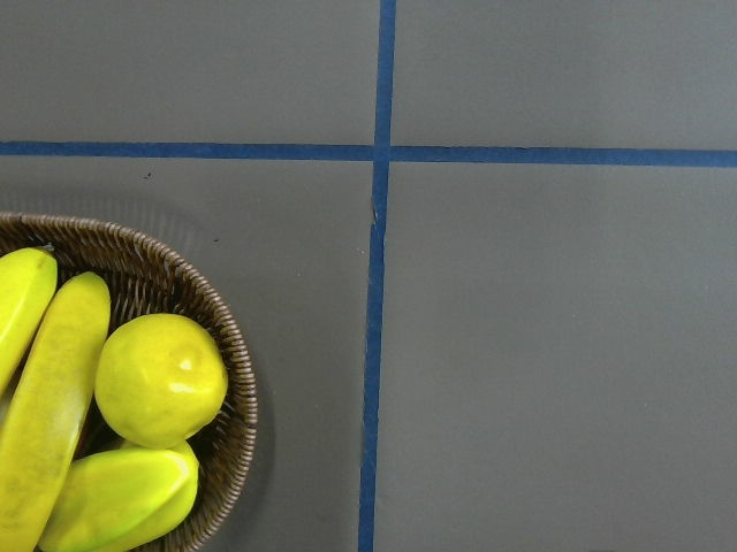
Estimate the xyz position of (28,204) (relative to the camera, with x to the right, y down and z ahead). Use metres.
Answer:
(-0.240, -0.049, 0.373)

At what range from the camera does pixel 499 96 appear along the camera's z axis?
0.335m

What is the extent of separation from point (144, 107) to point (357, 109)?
0.146 meters

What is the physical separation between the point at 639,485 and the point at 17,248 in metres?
0.430

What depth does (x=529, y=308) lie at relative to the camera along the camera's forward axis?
339mm

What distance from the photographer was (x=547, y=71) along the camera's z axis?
1.087 feet

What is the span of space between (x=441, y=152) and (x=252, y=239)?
5.37 inches

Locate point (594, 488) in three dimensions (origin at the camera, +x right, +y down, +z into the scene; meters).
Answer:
(0.143, 0.137, 0.339)

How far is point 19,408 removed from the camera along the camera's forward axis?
28.2cm

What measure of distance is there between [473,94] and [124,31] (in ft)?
0.783

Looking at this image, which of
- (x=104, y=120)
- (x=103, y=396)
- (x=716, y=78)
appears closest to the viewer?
(x=103, y=396)

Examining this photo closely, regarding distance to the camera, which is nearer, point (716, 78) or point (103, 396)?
point (103, 396)

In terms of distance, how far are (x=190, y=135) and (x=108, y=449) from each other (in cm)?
20.4

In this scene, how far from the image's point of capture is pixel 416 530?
351 millimetres

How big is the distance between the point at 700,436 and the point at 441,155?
24.0 centimetres

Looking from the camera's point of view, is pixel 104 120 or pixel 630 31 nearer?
pixel 630 31

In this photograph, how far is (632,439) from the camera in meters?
0.336

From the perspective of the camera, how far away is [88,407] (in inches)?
11.81

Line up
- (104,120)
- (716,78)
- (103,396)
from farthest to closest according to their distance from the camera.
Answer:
(104,120) → (716,78) → (103,396)

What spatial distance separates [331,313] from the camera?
1.152 feet

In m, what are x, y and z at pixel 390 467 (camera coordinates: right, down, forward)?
(0.014, 0.128, 0.352)

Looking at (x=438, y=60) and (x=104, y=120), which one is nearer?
(x=438, y=60)

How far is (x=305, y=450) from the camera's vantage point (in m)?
0.356
